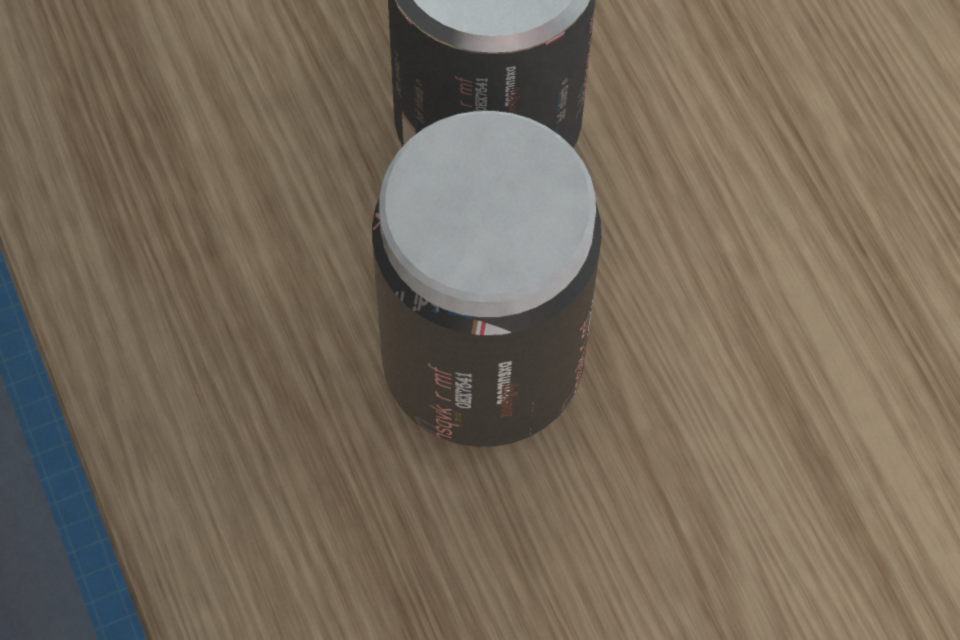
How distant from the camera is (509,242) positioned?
642 mm

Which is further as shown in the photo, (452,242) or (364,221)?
(364,221)

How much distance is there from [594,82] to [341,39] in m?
0.103

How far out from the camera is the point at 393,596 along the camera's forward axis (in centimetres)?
72.0

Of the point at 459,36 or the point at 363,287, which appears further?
the point at 363,287

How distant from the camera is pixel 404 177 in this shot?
25.64 inches

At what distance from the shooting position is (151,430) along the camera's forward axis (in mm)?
746

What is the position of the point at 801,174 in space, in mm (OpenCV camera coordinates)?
(125, -57, 794)

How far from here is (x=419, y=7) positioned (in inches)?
27.34

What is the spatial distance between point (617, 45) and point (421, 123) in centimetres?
10.7

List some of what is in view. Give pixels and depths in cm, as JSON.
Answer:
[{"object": "jar", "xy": [485, 276], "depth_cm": 63.7}]

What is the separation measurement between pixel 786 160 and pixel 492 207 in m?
0.191

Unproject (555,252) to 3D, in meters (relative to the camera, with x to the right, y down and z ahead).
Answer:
(0.024, -0.021, 0.640)

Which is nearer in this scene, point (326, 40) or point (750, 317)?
point (750, 317)

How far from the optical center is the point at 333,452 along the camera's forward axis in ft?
2.438

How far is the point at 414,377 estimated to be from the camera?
2.308 ft

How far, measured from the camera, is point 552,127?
29.64 inches
